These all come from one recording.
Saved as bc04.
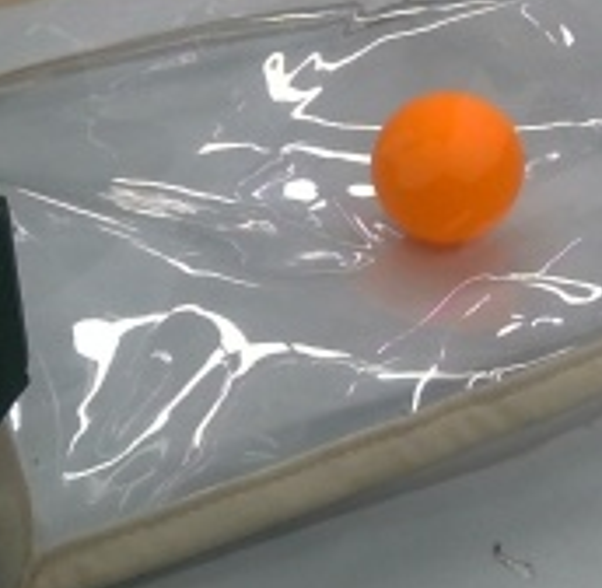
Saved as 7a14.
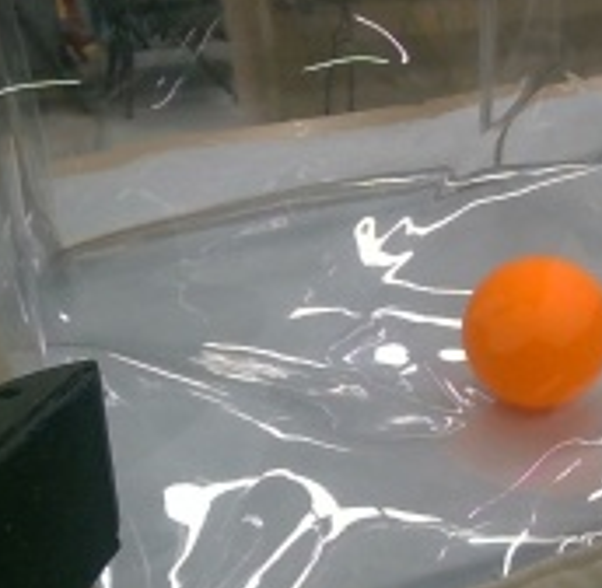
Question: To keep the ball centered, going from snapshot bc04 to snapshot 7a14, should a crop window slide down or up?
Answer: down

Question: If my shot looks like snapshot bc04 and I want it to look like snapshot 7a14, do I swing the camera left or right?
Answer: left

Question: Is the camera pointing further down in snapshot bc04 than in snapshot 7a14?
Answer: yes

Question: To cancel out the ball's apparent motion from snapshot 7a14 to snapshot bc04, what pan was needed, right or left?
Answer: left

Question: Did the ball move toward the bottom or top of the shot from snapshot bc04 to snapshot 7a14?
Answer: bottom

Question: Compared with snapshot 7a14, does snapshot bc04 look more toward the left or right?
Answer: right

